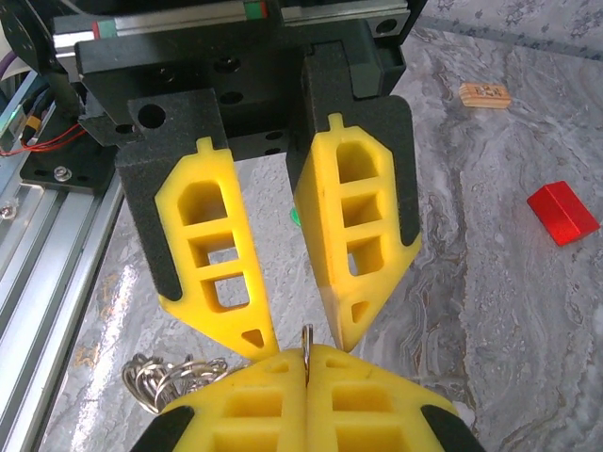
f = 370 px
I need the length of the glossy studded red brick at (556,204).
6.0 centimeters.
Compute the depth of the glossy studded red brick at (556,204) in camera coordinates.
37.2 centimeters.
